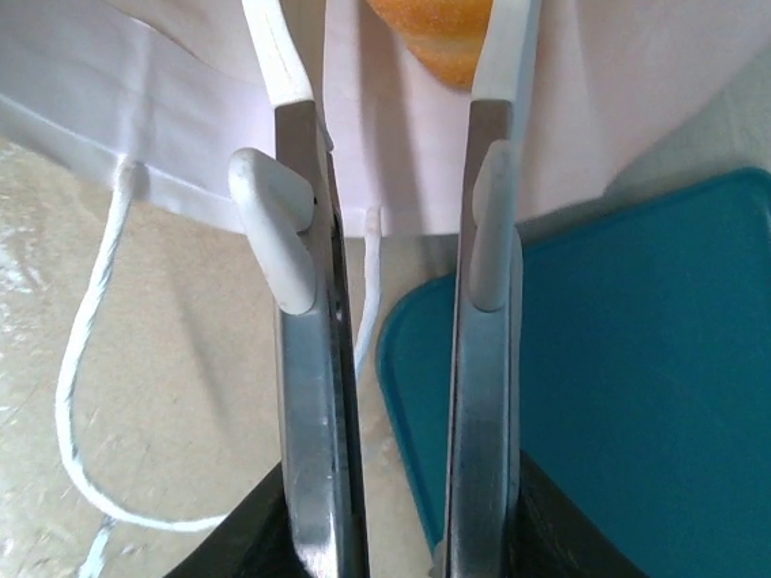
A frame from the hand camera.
The horizontal direction the paper bag at <91, 68> must move in the image to reach the teal tray at <675, 414> is right.
The vertical direction in the picture that takes the paper bag at <91, 68> to the teal tray at <675, 414> is down.
the depth move for the paper bag at <91, 68> to reach the teal tray at <675, 414>, relative to the camera, is farther
